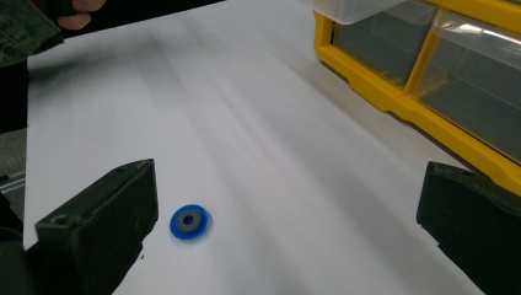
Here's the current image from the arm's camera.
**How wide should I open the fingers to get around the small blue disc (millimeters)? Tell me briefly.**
28mm or so.

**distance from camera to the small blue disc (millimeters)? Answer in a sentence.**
The depth is 207mm.

